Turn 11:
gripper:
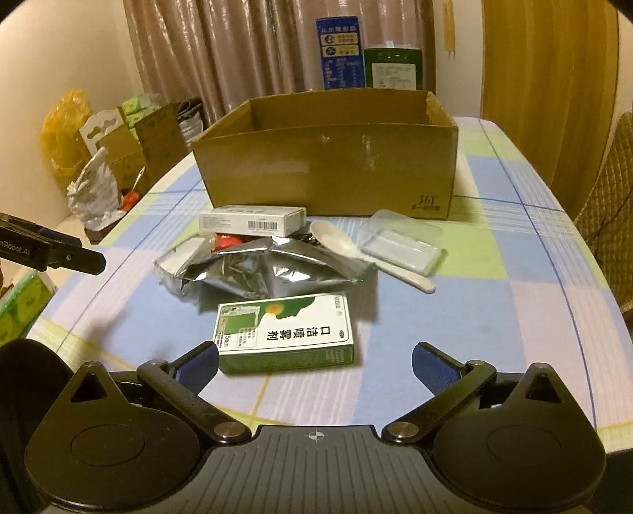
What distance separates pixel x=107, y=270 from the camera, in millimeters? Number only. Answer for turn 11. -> 370
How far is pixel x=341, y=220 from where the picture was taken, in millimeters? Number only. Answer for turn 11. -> 379
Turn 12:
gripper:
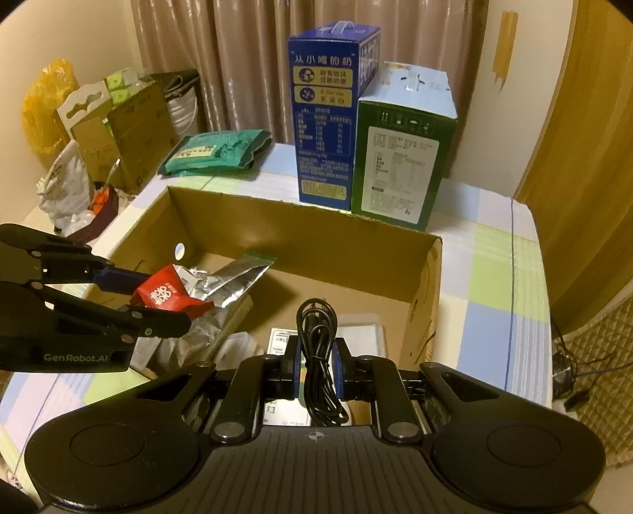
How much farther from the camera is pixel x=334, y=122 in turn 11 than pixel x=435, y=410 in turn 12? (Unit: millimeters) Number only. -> 414
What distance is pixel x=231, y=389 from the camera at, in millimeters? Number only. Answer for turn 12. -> 74
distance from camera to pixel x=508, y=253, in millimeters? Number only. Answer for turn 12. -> 424
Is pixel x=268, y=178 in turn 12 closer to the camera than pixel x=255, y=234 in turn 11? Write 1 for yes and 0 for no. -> 0
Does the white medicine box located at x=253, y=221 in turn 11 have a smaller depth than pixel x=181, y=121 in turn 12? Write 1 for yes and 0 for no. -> 1
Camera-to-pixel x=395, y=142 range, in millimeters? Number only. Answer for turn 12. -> 349
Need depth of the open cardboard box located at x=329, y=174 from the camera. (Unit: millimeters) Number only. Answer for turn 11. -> 342
